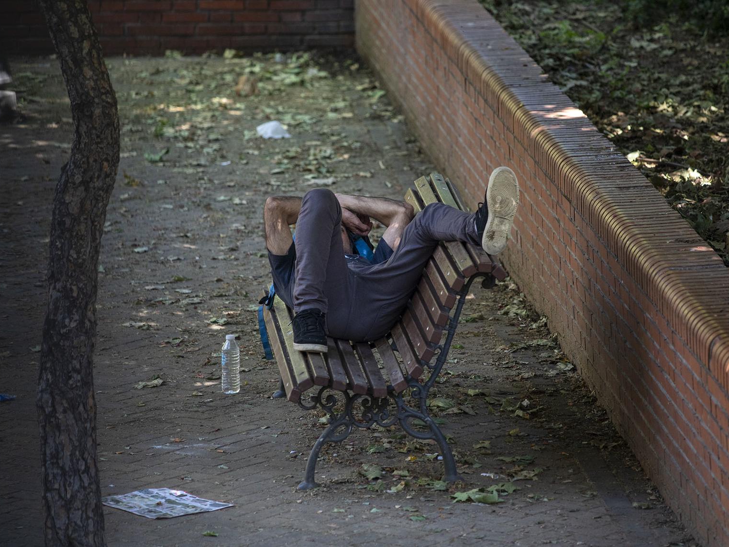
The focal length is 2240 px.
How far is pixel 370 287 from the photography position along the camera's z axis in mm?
10290

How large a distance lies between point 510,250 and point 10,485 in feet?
18.3

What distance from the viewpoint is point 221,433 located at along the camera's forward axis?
1069cm

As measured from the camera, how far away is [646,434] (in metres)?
9.57

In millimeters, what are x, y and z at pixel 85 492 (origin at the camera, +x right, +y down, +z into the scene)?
(-996, 782, 7987)

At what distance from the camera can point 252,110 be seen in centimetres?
2139

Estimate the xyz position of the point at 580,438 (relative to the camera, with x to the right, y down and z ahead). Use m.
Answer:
(1.00, 0.76, 10.37)

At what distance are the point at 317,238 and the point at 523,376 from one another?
2.15 metres

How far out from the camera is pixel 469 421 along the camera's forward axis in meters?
10.7

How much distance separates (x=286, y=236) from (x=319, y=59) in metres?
14.3

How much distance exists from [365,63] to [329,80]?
1213 mm

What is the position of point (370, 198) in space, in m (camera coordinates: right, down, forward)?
(0.03, -0.38, 11.31)

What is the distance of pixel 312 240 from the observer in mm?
9973

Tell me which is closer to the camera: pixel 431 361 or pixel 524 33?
pixel 431 361

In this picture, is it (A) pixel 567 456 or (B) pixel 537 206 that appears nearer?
(A) pixel 567 456

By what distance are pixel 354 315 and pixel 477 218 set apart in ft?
3.06

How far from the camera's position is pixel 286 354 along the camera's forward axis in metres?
9.80

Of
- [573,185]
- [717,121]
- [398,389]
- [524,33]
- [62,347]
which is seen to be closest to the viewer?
[62,347]

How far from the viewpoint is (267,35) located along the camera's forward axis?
83.2 feet

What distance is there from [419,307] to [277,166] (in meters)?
8.42

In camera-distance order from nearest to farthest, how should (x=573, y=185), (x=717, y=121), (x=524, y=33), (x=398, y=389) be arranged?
(x=398, y=389), (x=573, y=185), (x=717, y=121), (x=524, y=33)

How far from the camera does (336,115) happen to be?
829 inches

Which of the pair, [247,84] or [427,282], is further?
[247,84]
